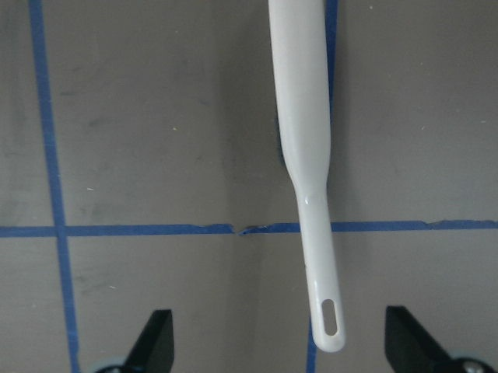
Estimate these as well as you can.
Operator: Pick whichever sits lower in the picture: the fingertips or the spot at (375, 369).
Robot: the spot at (375, 369)
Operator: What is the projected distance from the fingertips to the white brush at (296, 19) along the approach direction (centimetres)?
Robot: 10.9 centimetres
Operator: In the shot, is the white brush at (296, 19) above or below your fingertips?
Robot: above
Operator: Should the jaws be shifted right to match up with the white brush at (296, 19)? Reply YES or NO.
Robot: YES
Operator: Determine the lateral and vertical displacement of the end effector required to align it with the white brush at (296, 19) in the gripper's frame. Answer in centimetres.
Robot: right by 1.9 centimetres, up by 16.4 centimetres
